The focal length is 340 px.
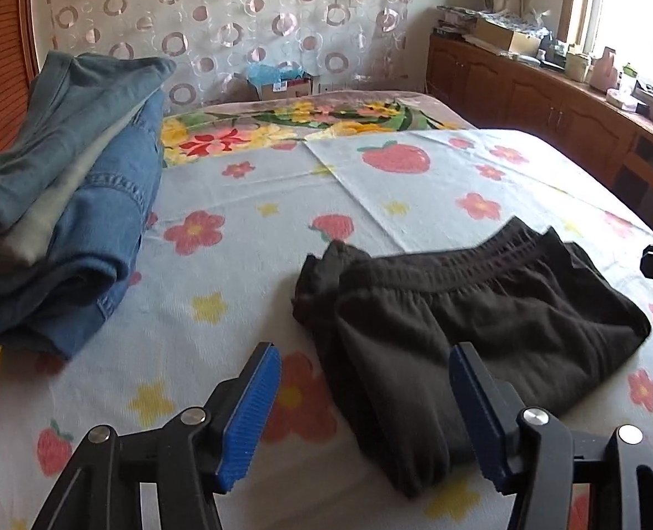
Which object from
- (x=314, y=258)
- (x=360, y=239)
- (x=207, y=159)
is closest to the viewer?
(x=314, y=258)

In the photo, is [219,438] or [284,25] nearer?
[219,438]

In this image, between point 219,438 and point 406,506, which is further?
point 406,506

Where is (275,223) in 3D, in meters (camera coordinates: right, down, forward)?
(-0.044, -0.035, 0.290)

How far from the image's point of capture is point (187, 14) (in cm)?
144.4

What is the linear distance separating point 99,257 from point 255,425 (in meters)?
0.13

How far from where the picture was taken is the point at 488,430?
0.07 metres

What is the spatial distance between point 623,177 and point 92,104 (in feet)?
5.34

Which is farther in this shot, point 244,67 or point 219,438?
point 244,67

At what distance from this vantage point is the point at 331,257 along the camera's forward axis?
0.744 ft

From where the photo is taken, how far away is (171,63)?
0.26m

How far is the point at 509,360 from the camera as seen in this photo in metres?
0.17

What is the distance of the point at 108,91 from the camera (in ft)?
0.62

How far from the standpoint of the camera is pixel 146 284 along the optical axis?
0.24 m

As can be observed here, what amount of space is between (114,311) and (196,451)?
0.662 ft

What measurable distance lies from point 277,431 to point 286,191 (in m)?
0.22

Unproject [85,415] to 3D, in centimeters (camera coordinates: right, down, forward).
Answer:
(-15.5, 9.2, 16.3)

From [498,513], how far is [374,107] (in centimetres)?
140.8

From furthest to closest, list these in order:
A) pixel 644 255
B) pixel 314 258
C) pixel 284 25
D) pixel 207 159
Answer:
pixel 284 25, pixel 207 159, pixel 314 258, pixel 644 255

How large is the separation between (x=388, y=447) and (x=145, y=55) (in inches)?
85.72

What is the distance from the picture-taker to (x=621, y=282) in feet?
0.77

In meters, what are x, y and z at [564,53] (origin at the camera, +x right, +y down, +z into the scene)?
(1.254, -1.178, 1.280)

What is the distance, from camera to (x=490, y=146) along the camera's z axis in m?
0.41
